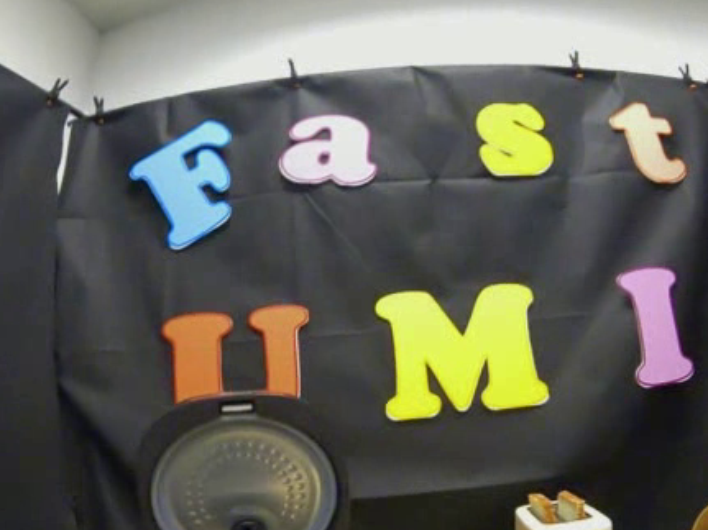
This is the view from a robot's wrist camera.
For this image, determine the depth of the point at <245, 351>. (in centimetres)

107.8

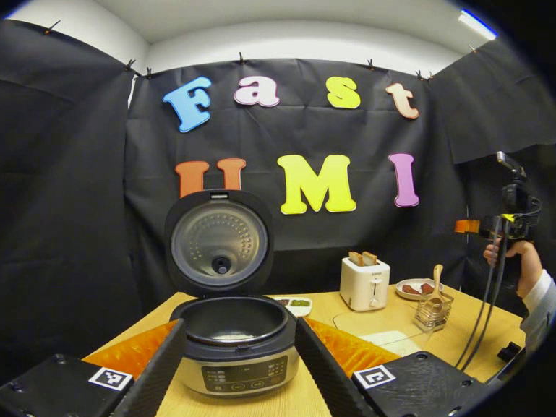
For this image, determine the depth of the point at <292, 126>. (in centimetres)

104.5

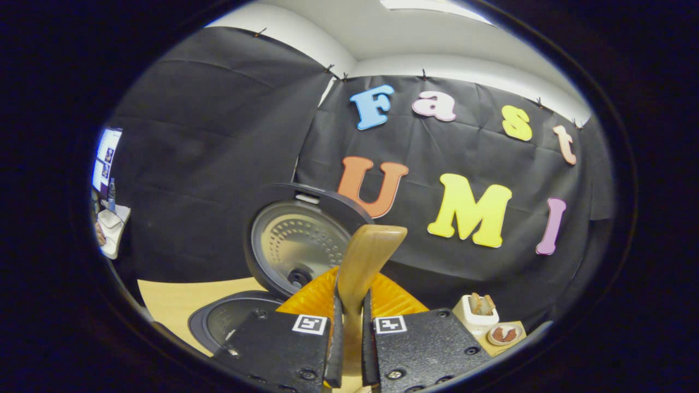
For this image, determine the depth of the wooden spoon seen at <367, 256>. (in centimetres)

9.4

